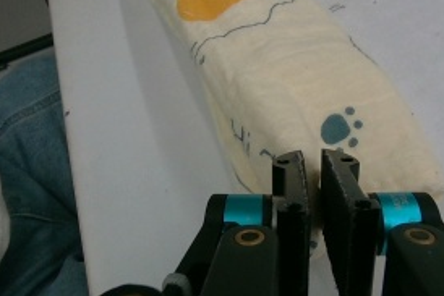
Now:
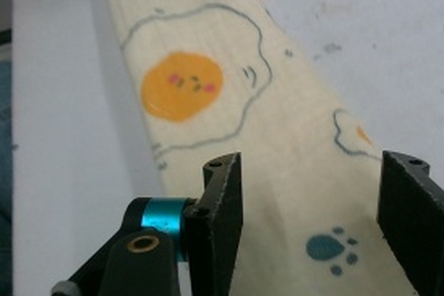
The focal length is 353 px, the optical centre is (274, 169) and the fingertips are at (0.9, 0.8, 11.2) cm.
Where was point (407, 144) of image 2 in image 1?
[407, 80]
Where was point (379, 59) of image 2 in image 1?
[380, 12]
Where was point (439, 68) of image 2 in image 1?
[434, 15]
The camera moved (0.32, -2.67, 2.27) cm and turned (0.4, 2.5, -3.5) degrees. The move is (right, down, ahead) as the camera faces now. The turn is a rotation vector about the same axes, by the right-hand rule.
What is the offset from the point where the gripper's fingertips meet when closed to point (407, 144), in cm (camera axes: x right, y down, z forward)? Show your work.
Same point in image 1: (407, 80)
Lens distortion: small
Without the rotation = (407, 80) rotated by (-0.4, -2.5, 3.5) degrees = (394, 92)
Disparity in y = 92 − 144 = -52 px
Pixels from centre = 92 − 169 = -77 px
Depth = (focal length × move down − pixels from centre × move ahead) ÷ disparity = (353 × (-2.67) − (-77) × 2.27) ÷ (-52) = (-942.51 − (-174.79)) ÷ (-52) = -767.72 ÷ (-52) = 14.8 cm
Right of the camera = (x − centre x) × depth ÷ focal length = (407 − 274) × 14.8 ÷ 353 = 5.6 cm
Down from the camera = (y − centre y) × depth ÷ focal length = (144 − 169) × 14.8 ÷ 353 = -1.0 cm
Offset = (right, down, depth) − fingertips = (5.6, -1.0, 14.8) − (0.9, 0.8, 11.2) = (4.7, -1.8, 3.6) cm
Would the fingertips close on that exact spot? no
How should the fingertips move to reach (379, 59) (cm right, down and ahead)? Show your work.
Same point in image 1: (380, 12)
Lens distortion: small
Without the rotation = (380, 12) rotated by (-0.4, -2.5, 3.5) degrees = (372, 23)
Disparity in y = 23 − 59 = -36 px
Pixels from centre = 23 − 169 = -146 px
Depth = (focal length × move down − pixels from centre × move ahead) ÷ disparity = (353 × (-2.67) − (-146) × 2.27) ÷ (-36) = (-942.51 − (-331.42)) ÷ (-36) = -611.09 ÷ (-36) = 17.0 cm
Right of the camera = (x − centre x) × depth ÷ focal length = (379 − 274) × 17.0 ÷ 353 = 5.1 cm
Down from the camera = (y − centre y) × depth ÷ focal length = (59 − 169) × 17.0 ÷ 353 = -5.3 cm
Offset = (right, down, depth) − fingertips = (5.1, -5.3, 17.0) − (0.9, 0.8, 11.2) = (4.2, -6.1, 5.8) cm
Would the fingertips close on that exact spot? no
